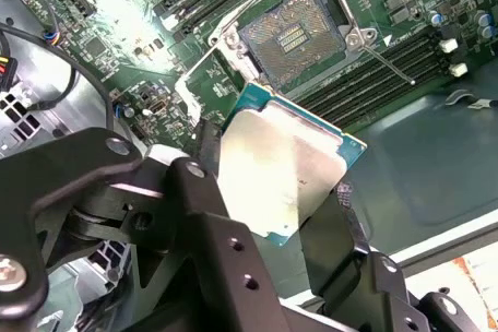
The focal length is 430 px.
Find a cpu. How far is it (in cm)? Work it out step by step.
Position in the image: (280, 168)
Endpoints: (221, 138), (324, 196)
Size in pixels = √((324 - 221)² + (196 - 138)²) = 118 px
Physical size ≈ 4.2 cm
Depth = focal length × physical size / size in pixels = 430 × 4.2 / 118 = 15.3 cm
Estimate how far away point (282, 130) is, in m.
0.137
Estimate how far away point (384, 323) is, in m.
0.092
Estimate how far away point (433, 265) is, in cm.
22.1
